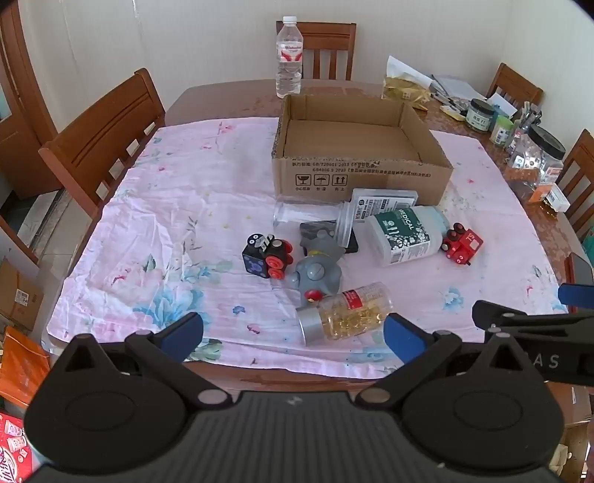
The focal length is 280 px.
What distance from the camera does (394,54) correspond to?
1139mm

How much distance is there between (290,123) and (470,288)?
0.44 meters

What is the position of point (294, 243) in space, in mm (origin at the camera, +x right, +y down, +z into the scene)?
(1, -8, 353)

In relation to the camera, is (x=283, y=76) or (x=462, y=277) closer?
(x=462, y=277)

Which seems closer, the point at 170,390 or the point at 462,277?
the point at 170,390

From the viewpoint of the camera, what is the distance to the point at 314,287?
0.890 feet

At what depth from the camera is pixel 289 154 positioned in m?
0.45

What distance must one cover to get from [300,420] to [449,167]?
38.9 centimetres

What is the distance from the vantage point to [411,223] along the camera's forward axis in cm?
31.7

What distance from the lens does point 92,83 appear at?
3.714 feet

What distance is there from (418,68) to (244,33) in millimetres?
962

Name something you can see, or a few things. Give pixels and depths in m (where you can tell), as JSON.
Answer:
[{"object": "open cardboard box", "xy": [362, 175], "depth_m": 0.350}, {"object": "red toy train", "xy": [462, 245], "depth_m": 0.318}, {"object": "clear jar", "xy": [312, 219]}, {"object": "water bottle", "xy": [289, 56]}, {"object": "white medical bottle", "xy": [407, 234], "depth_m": 0.307}, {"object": "black toy train", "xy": [266, 256], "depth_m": 0.289}]

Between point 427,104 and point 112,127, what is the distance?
0.80 m

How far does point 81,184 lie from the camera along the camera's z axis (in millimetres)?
416

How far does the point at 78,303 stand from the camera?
0.29 meters

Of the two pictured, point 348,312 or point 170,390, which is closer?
point 170,390

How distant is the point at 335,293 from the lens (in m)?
0.27

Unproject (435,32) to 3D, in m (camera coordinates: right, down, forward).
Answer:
(0.764, -1.172, 0.994)
